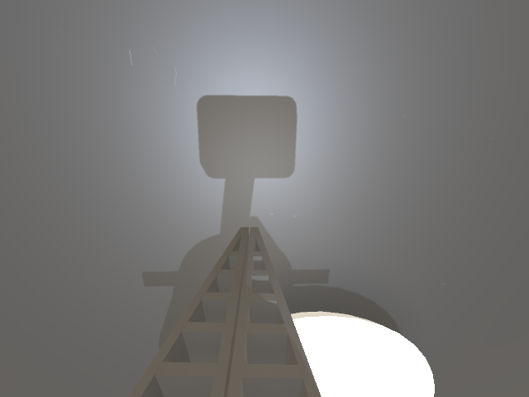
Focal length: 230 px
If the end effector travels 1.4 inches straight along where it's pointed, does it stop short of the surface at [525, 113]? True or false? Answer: True.
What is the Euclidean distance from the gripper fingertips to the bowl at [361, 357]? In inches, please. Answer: 6 inches.
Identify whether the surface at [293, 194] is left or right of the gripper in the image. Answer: Right.
